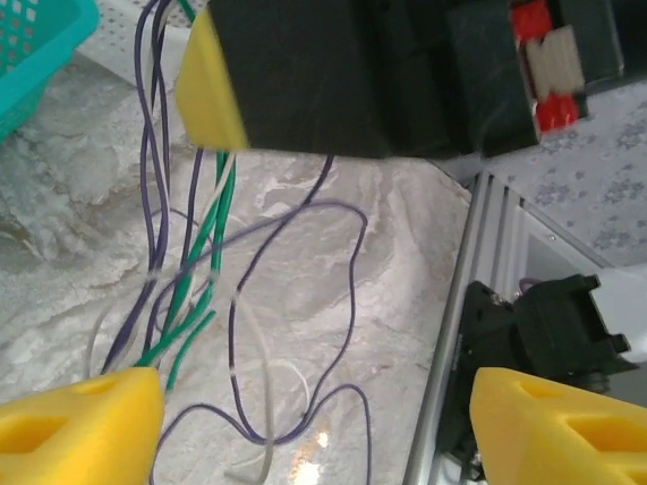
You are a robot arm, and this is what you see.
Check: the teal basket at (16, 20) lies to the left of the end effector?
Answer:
Yes
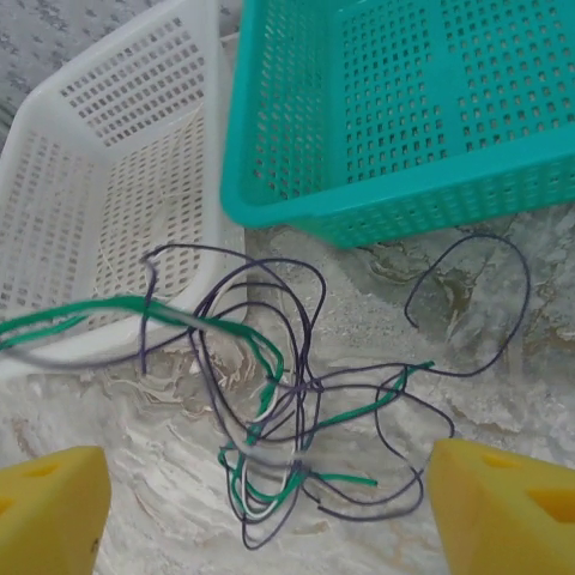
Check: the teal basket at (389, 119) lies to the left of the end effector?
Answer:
No
